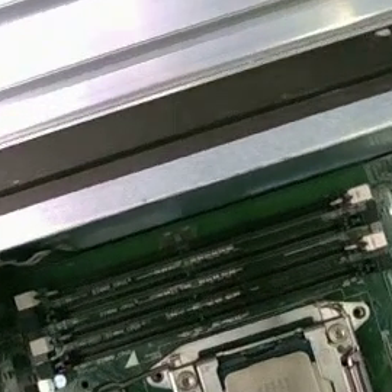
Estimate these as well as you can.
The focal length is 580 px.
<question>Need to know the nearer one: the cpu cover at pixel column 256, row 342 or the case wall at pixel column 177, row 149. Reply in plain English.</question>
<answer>The case wall is the nearer one.</answer>
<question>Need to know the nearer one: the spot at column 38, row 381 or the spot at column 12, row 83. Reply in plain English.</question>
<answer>The spot at column 38, row 381 is the nearer one.</answer>
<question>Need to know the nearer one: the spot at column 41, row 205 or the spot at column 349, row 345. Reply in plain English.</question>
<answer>The spot at column 41, row 205 is the nearer one.</answer>
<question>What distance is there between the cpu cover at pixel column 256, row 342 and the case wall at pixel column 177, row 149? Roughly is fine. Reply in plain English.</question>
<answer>Just about 16 centimetres.</answer>
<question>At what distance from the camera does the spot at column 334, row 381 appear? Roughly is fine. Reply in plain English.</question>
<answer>24 centimetres.</answer>
